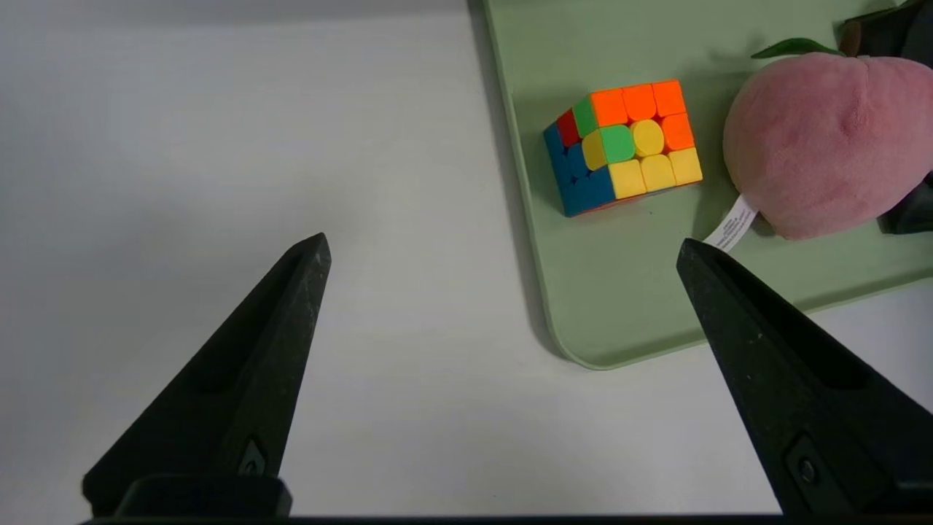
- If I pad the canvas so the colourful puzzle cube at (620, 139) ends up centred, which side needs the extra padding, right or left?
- right
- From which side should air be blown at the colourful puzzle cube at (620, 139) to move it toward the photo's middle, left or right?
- right
